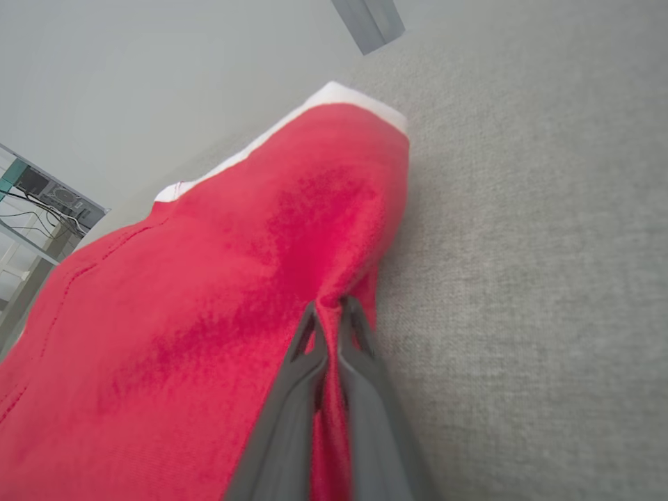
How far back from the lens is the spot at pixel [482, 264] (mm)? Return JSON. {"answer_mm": 102}
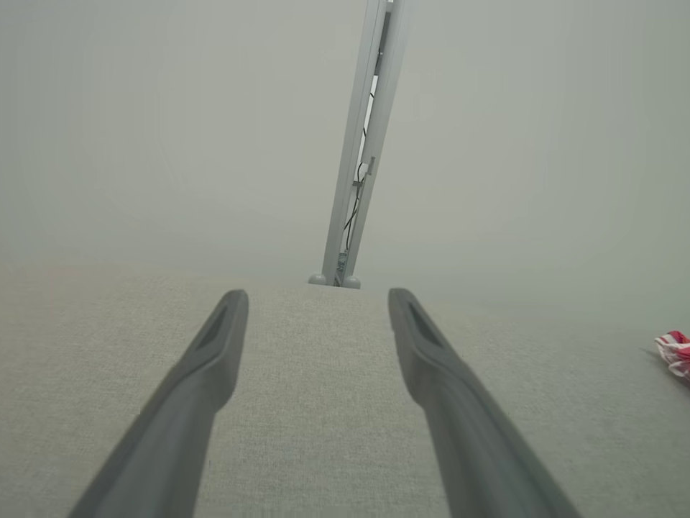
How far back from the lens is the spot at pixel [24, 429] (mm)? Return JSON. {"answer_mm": 194}
